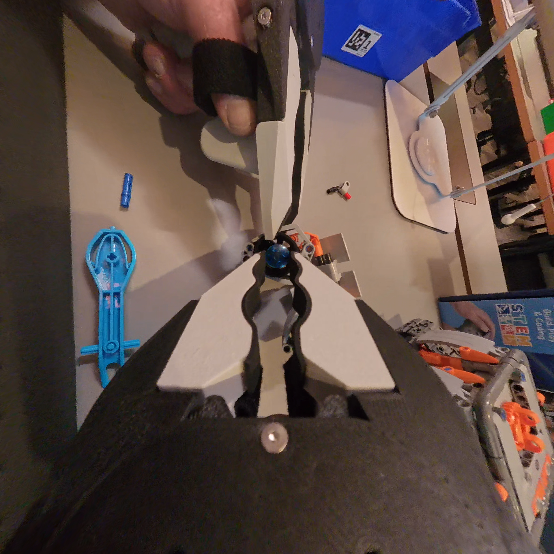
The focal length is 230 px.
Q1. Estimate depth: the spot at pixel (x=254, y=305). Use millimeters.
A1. It's about 106 millimeters away.

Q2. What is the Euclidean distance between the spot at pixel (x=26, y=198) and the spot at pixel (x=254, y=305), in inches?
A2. About 5.3 inches apart.

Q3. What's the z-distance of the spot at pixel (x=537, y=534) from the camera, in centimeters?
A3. Depth: 14.2 centimeters.

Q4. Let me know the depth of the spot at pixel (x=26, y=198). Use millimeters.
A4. Its depth is about 123 millimeters.

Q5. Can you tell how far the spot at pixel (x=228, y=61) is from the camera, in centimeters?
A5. I'd say 11.3 centimeters.

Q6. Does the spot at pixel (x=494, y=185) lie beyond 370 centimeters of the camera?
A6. No

